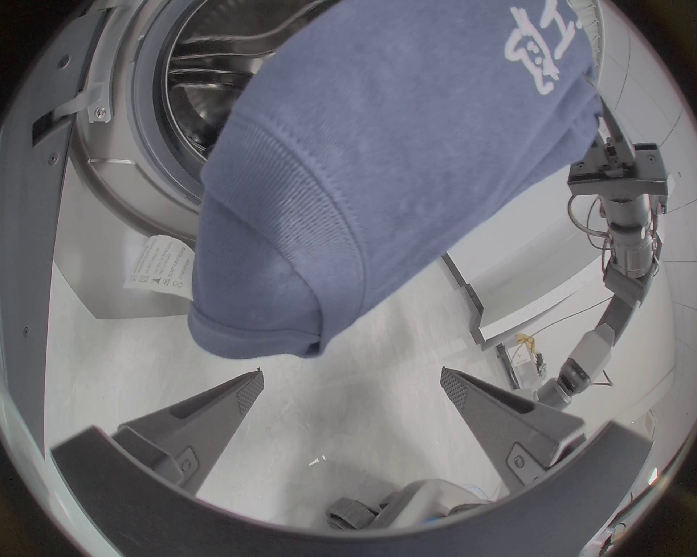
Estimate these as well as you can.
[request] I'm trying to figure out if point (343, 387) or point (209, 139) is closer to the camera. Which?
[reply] point (209, 139)
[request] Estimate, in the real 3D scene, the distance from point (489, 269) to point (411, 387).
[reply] 218.6 centimeters
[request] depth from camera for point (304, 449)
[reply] 34.2 centimeters
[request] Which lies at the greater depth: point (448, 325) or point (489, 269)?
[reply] point (489, 269)
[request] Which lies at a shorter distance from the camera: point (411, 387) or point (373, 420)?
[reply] point (373, 420)
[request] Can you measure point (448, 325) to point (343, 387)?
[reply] 107.5 centimeters
